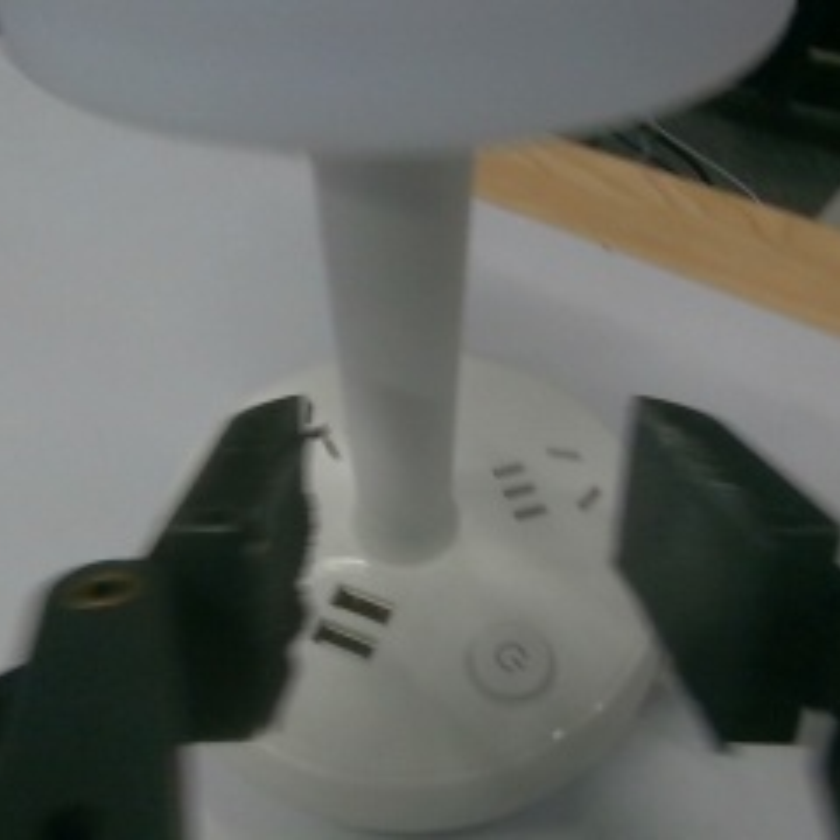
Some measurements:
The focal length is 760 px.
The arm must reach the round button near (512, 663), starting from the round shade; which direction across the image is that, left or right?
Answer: right
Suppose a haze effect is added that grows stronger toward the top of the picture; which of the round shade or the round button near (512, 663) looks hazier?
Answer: the round shade
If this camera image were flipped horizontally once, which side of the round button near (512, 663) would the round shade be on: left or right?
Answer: right
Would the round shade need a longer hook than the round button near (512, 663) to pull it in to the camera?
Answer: no
